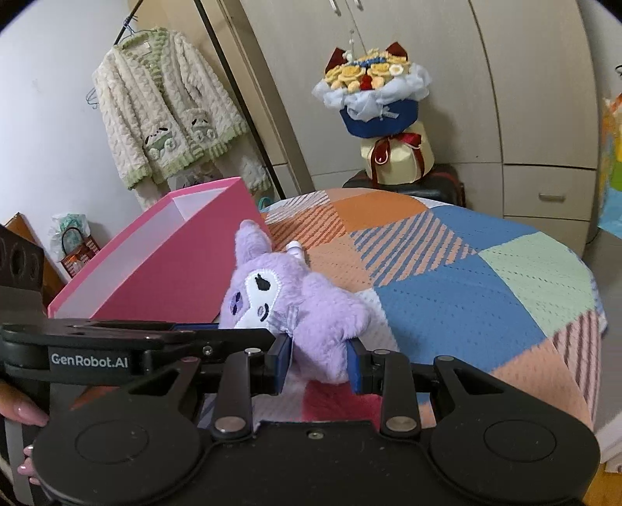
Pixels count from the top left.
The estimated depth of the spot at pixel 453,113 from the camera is 683 millimetres.
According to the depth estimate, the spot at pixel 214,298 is 319 millimetres from the camera.
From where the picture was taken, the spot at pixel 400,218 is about 371 millimetres away.
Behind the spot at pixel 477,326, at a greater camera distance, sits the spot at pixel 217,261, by 110 millimetres.
